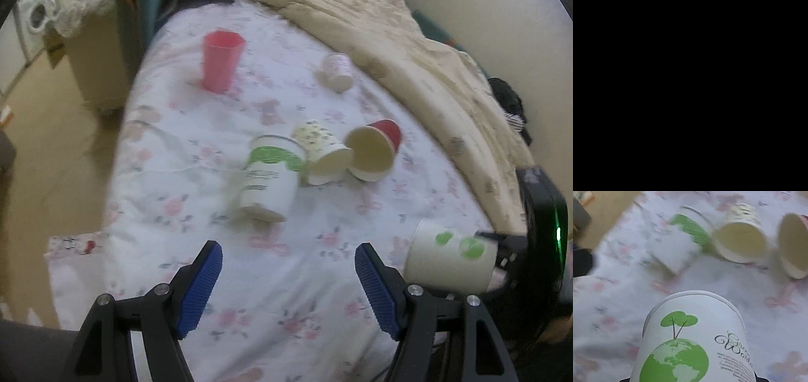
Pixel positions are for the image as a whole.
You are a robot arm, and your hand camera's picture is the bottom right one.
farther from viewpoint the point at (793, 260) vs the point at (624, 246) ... the point at (624, 246)
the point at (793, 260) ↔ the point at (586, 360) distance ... 13.1 inches
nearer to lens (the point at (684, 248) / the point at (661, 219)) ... the point at (684, 248)
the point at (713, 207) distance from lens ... 12.8 inches
